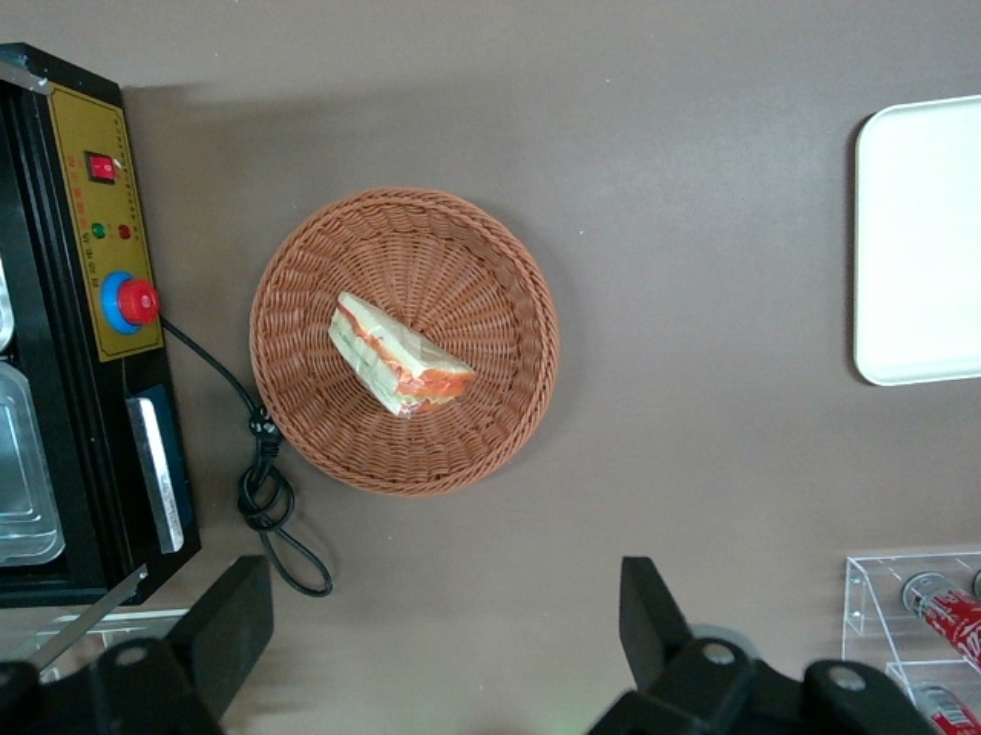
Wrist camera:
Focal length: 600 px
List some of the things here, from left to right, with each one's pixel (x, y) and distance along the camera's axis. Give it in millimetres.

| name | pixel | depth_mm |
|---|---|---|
| clear plastic container | [6, 316] | 498 |
| clear plastic container | [31, 533] | 555 |
| sandwich | [406, 372] | 489 |
| brown wicker basket | [434, 261] | 576 |
| clear acrylic rack | [879, 630] | 656 |
| white tray | [918, 184] | 560 |
| red soda can | [934, 597] | 625 |

